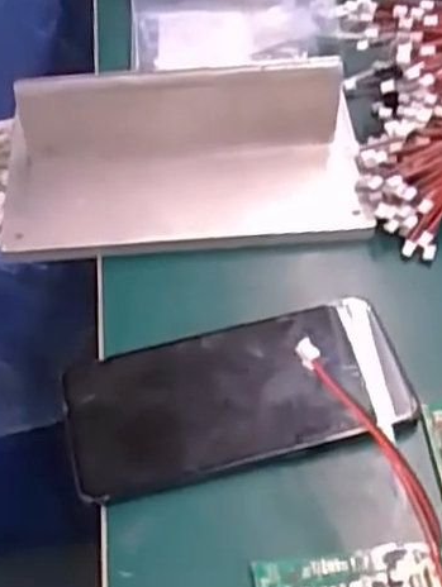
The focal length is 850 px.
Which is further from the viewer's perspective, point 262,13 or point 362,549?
point 262,13

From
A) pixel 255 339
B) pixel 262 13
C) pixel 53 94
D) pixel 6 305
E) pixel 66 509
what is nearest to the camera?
pixel 255 339

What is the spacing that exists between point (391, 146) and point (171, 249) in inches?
5.01

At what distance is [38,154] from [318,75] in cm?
16.1

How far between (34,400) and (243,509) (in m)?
0.41

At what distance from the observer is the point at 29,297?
0.66 metres

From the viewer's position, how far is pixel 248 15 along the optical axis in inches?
22.16

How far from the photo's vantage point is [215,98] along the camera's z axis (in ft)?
1.50

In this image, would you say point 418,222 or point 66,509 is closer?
point 418,222

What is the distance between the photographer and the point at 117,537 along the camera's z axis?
362 mm

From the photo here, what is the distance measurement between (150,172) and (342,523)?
0.22 m

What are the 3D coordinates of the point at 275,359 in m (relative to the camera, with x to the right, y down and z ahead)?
(0.025, 0.031, 0.399)

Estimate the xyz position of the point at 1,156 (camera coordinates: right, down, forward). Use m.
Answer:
(-0.239, -0.150, 0.917)

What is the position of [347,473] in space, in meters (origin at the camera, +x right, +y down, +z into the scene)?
(0.055, 0.079, 0.378)

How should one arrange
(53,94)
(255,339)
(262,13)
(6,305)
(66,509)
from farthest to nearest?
1. (66,509)
2. (6,305)
3. (262,13)
4. (53,94)
5. (255,339)

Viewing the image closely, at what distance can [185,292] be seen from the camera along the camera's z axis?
0.45 meters

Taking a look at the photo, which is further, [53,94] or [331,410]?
[53,94]

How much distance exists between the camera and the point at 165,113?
46.1 cm

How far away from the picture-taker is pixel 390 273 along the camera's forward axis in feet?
1.47

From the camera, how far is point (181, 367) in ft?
1.31

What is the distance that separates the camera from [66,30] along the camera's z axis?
85.3cm

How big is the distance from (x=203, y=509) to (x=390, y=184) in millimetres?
190

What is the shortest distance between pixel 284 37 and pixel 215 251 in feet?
0.60
